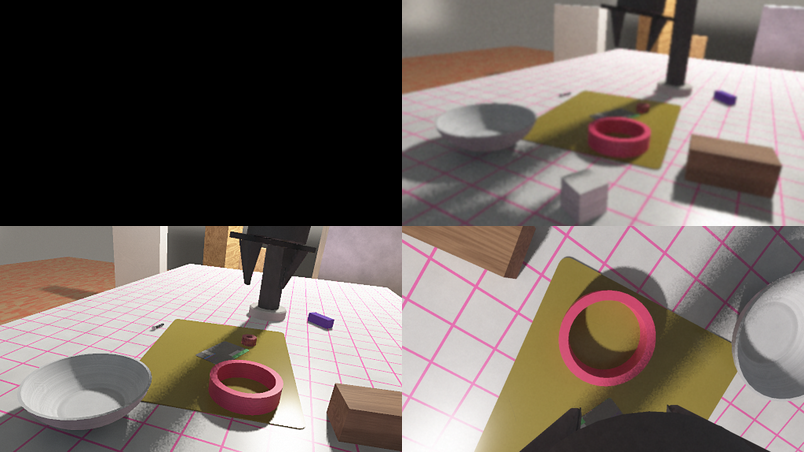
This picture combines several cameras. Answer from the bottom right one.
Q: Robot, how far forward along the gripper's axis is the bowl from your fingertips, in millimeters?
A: 156
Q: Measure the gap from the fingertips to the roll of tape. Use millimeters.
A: 131
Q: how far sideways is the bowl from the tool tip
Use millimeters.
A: 188 to the right
